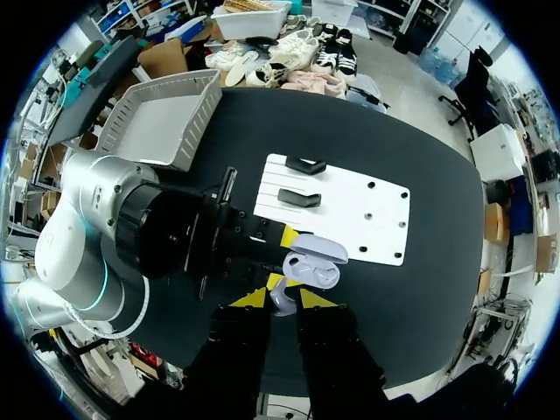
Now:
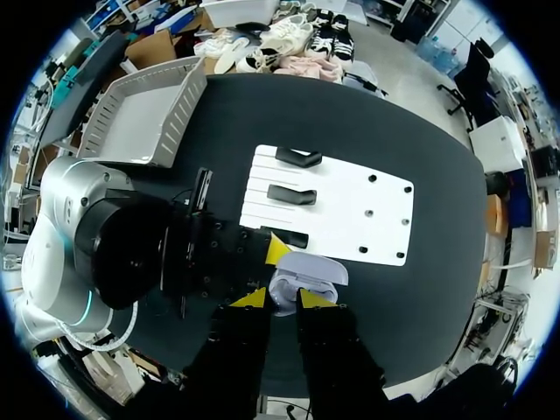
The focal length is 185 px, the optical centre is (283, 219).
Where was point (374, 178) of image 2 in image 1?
[372, 184]
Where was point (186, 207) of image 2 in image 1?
[214, 199]
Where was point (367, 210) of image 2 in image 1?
[367, 213]
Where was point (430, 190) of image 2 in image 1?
[427, 196]
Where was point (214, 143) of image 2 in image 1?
[229, 151]
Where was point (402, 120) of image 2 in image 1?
[399, 131]
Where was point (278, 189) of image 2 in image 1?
[287, 193]
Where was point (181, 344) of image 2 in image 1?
[187, 339]
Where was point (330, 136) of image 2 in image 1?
[333, 147]
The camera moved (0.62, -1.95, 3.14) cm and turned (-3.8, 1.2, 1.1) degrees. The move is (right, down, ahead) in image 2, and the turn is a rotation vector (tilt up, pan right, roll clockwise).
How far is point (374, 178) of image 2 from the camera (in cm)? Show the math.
Match in image 1: (372, 184)
Lens distortion: too large to triangulate
Depth ~ 27.9 cm
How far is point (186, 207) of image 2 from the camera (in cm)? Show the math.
Match in image 1: (214, 199)
Lens distortion: too large to triangulate
Depth ~ 12.7 cm
